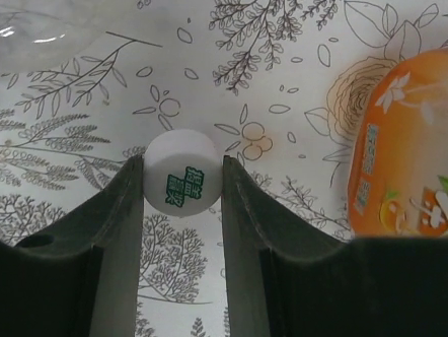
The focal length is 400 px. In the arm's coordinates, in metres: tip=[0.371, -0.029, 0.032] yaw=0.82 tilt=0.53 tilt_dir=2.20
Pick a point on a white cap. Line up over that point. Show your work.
White cap: at (182, 160)
Spot straight below the gripper: (185, 165)
Error right in the picture ≈ -0.002 m
Error up in the picture ≈ 0.008 m
Picture right, in the arm's axes = (cos(yaw), sin(yaw)) = (cos(0.82), sin(0.82)) = (0.682, 0.731)
Picture up, in the arm's axes = (-sin(yaw), cos(yaw)) = (-0.731, 0.682)
Move = error right · picture right + error up · picture up = -0.002 · (0.682, 0.731) + 0.008 · (-0.731, 0.682) = (-0.007, 0.004) m
Goal = tip + move = (0.371, -0.029) + (-0.007, 0.004) = (0.364, -0.025) m
Distance to move = √((-0.007)² + 0.004²) = 0.008 m
Already lined up (within 0.02 m)? 0.008 < 0.02, so yes
